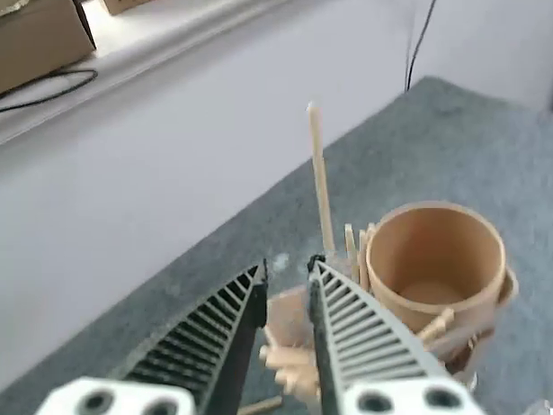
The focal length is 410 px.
What's the depth to pixel <270, 66>? Answer in a sentence.
The camera is 507 millimetres from pixel <270, 66>.
Which one is less deep in the scene, pixel <194, 331> or pixel <311, 34>? Tell me briefly.
Pixel <194, 331>.
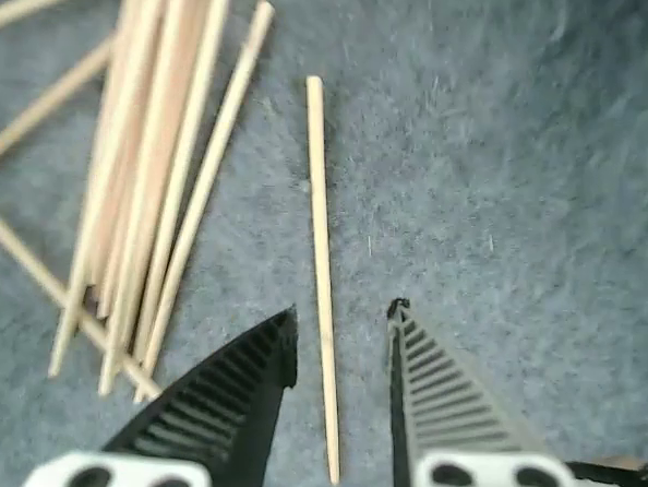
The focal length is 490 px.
What's the depth to pixel <435, 197>? Answer in a sentence.
The camera is 199 millimetres from pixel <435, 197>.
Which one is less deep in the scene, pixel <249, 357> or pixel <587, 16>? Tell me briefly.
Pixel <249, 357>.
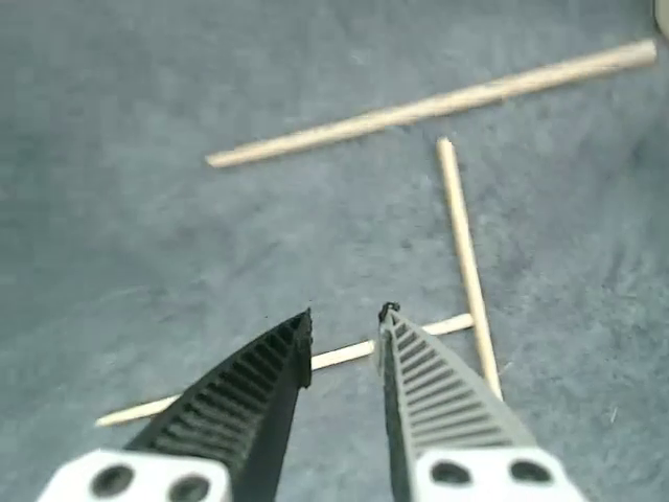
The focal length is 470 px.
What's the depth to pixel <37, 99>? Answer in a sentence.
The camera is 219 millimetres from pixel <37, 99>.
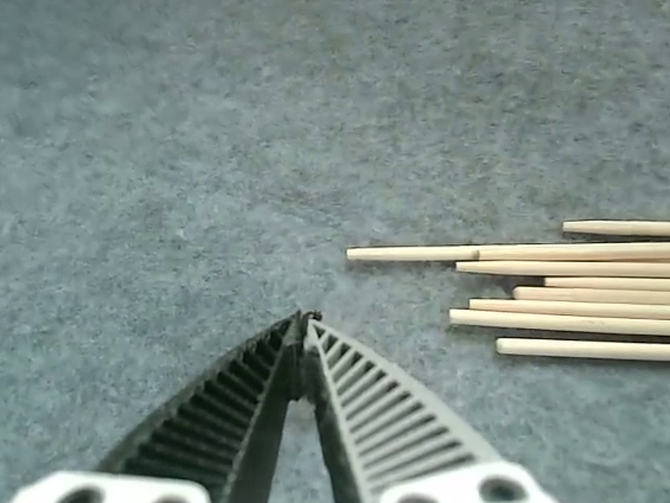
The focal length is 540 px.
What's the depth to pixel <643, 249>? Answer in a sentence.
The camera is 215 millimetres from pixel <643, 249>.
